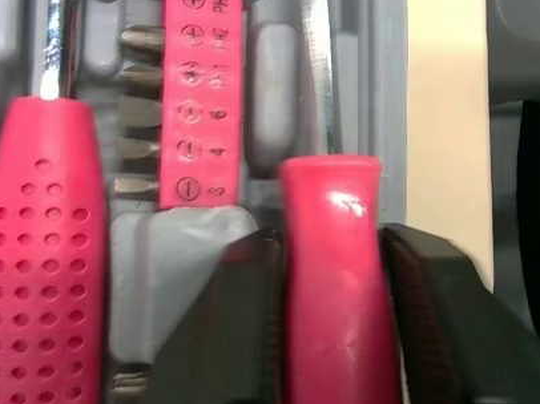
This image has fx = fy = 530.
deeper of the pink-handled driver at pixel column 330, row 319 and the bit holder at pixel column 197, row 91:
bit holder
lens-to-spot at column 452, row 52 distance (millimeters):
133
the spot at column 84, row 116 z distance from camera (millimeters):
101
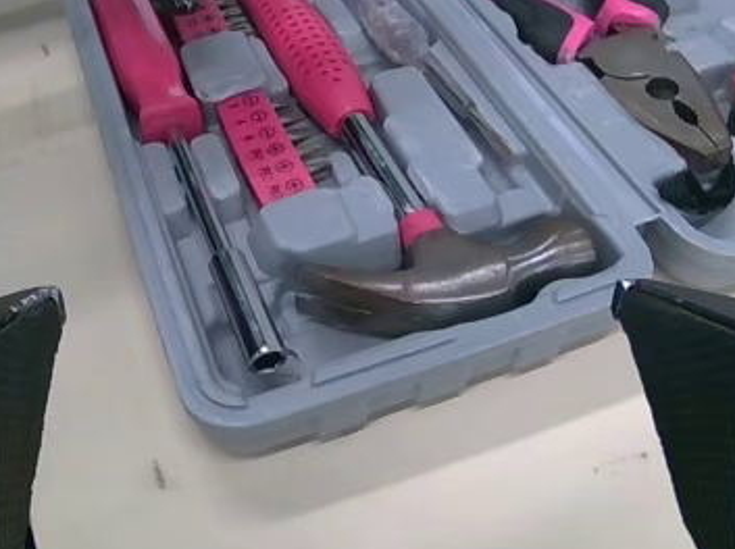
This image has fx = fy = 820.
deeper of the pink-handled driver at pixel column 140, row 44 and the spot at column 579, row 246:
pink-handled driver at pixel column 140, row 44
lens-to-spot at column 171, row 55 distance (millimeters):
260
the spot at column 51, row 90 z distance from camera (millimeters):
273
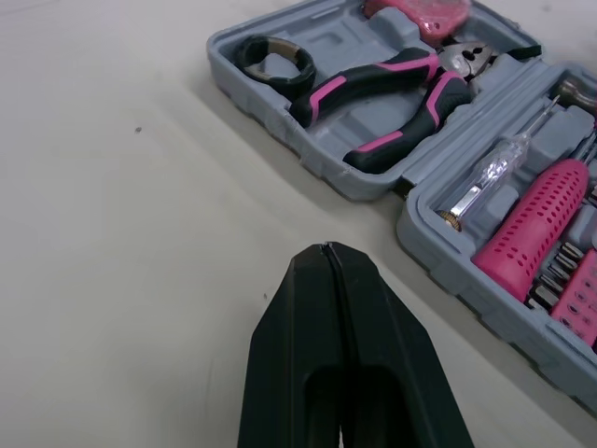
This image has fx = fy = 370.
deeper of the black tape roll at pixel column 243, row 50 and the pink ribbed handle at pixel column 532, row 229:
black tape roll
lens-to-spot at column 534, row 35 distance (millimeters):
258
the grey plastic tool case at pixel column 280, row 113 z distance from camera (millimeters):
164
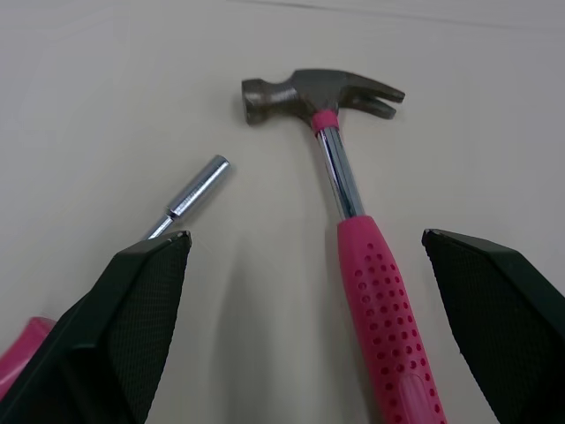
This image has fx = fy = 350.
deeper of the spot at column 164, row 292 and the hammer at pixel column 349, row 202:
hammer at pixel column 349, row 202
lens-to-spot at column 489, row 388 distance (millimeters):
70
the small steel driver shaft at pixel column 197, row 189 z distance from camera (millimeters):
148
